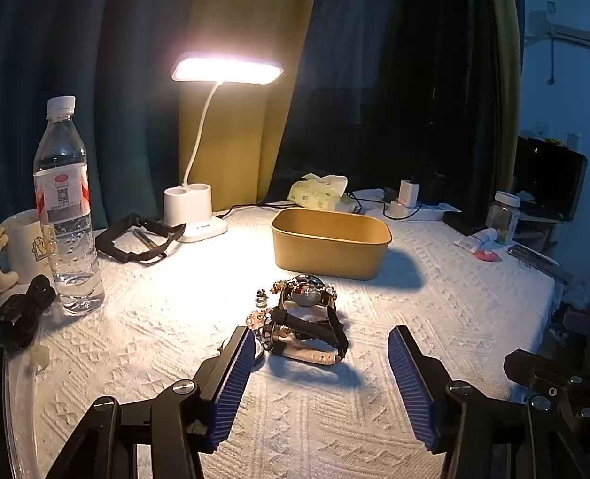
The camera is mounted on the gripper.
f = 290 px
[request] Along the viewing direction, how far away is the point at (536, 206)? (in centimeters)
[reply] The point at (536, 206) sits 117.8 centimeters from the camera.
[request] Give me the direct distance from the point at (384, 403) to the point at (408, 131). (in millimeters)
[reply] Straight-line distance, the point at (384, 403) to the point at (408, 131): 1230 millimeters.
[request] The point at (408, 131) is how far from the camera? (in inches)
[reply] From the lens, the point at (408, 131) is about 45.8 inches away.
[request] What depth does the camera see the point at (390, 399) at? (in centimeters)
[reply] The point at (390, 399) lies at roughly 19.7 centimeters from the camera.
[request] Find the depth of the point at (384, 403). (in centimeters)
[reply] The point at (384, 403) has a depth from the camera of 19.3 centimeters.
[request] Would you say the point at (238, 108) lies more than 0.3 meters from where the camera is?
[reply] yes
